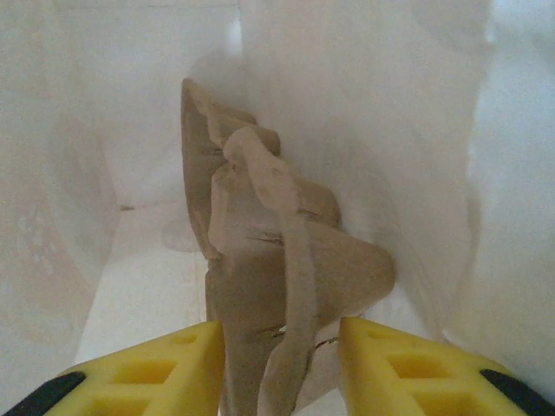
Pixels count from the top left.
1. Give the depth of point 414,354 relative to the camera.
A. 6.1 inches
B. 2.8 inches
B. 2.8 inches
2. Need depth of point 154,375 from the camera.
A. 0.7 inches
B. 2.8 inches
C. 1.4 inches
D. 0.3 inches
B. 2.8 inches
3. Camera-to-point 213,334 range?
A. 3.3 inches
B. 6.0 inches
A. 3.3 inches
4. How much is the distance from point 213,334 to point 414,354?
A. 1.8 inches
B. 0.9 inches
C. 0.5 inches
A. 1.8 inches
